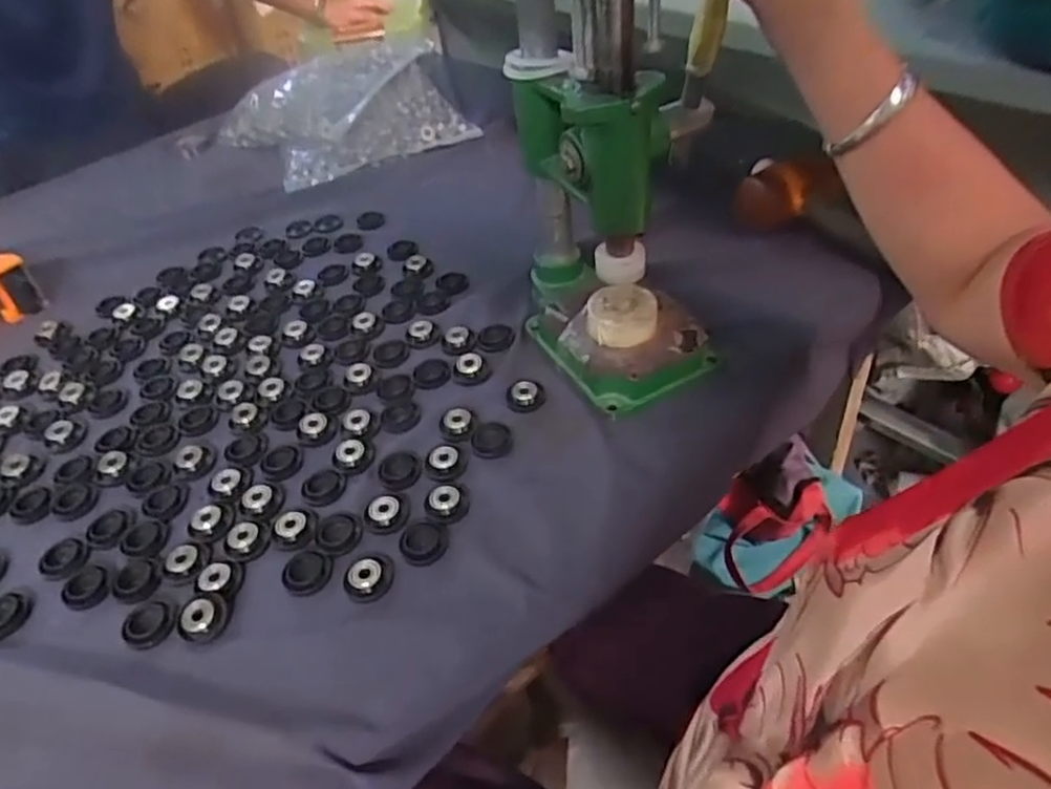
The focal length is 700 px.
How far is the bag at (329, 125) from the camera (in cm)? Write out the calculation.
Endpoints: (181, 154), (432, 81)
Physical span ≈ 36.5 cm
Span in the image = √((432 - 181)² + (154 - 81)²) = 261 px
Depth = focal length · physical span / span in the image = 700 · 36.5 / 261 = 97.9 cm
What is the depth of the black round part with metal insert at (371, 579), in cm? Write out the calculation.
Endpoints: (343, 578), (392, 578)
Physical span ≈ 3.3 cm
Span in the image = 392 - 343 = 49 px
Depth = focal length · physical span / span in the image = 700 · 3.3 / 49 = 47.1 cm
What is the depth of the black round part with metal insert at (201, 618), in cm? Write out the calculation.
Endpoints: (178, 617), (230, 617)
Physical span ≈ 3.4 cm
Span in the image = 230 - 178 = 52 px
Depth = focal length · physical span / span in the image = 700 · 3.4 / 52 = 45.8 cm
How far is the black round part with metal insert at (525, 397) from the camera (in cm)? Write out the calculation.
Endpoints: (506, 396), (545, 396)
Physical span ≈ 3.3 cm
Span in the image = 545 - 506 = 39 px
Depth = focal length · physical span / span in the image = 700 · 3.3 / 39 = 59.2 cm
